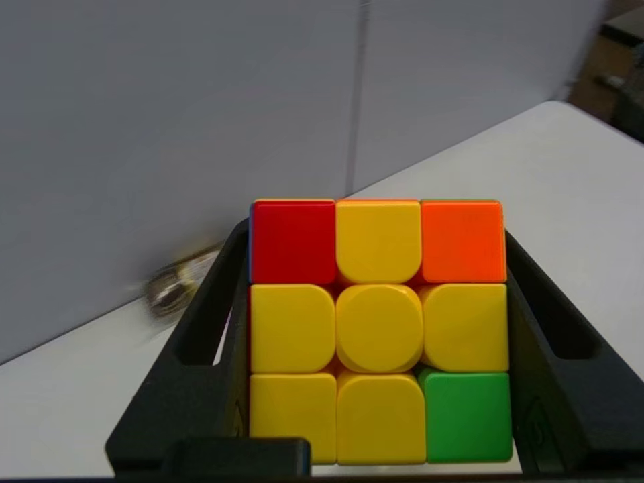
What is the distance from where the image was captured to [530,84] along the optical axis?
1.929ft

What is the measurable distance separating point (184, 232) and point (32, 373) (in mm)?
168

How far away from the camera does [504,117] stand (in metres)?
0.602

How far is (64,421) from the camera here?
33.6 cm

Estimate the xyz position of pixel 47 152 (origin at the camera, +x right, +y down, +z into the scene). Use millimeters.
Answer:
(-174, -56, 280)

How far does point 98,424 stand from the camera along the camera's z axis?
0.335 metres

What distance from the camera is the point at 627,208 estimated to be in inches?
19.41

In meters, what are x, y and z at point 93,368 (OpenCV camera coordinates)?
(-0.191, 0.107, 0.366)

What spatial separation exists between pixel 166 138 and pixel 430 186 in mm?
313

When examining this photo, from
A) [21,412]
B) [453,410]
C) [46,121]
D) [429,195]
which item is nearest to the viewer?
[453,410]

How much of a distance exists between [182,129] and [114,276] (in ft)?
0.480

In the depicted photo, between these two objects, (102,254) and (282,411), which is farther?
(102,254)

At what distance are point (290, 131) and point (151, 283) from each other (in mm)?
185

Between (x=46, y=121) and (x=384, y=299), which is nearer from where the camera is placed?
(x=384, y=299)

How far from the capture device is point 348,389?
9.5cm

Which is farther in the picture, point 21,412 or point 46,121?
point 21,412

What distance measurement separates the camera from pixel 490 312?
9.7cm

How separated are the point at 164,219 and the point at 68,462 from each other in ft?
0.639

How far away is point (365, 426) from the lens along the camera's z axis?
0.307 feet

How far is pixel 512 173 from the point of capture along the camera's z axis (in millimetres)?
534

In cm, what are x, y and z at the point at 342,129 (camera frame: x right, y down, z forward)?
(2.1, -11.0, 42.6)

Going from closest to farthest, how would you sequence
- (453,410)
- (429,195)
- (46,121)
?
(453,410), (46,121), (429,195)

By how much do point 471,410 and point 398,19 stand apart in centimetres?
36.8
